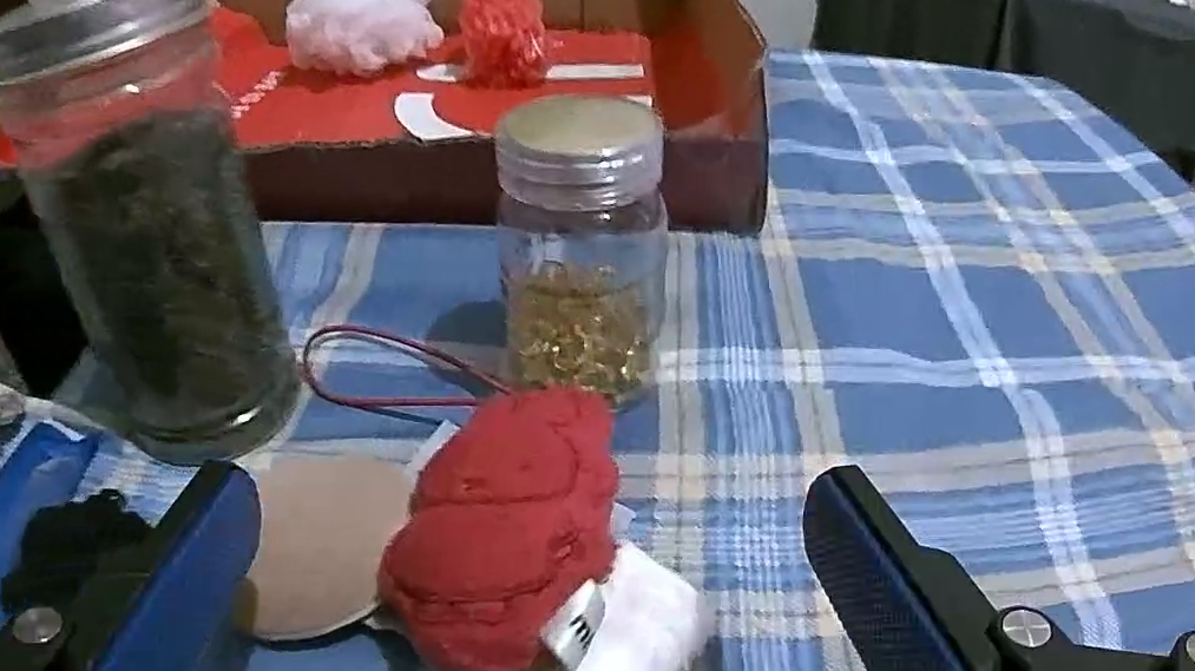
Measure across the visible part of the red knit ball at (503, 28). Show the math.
Real size ≈ 4.5 cm
Edge pixels: (462, 34), (542, 24)
Size in the image = √((542 - 462)² + (34 - 24)²) = 81 px
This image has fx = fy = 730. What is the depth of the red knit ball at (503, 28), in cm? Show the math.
Depth = focal length · real size / size in the image = 730 · 4.5 / 81 = 40.6 cm
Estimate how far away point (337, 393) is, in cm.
20.9
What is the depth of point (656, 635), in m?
0.124
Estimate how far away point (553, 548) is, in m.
0.116
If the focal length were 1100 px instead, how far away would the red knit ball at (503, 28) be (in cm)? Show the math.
Depth = focal length · real size / size in the image = 1100 · 4.5 / 81 = 61.1 cm
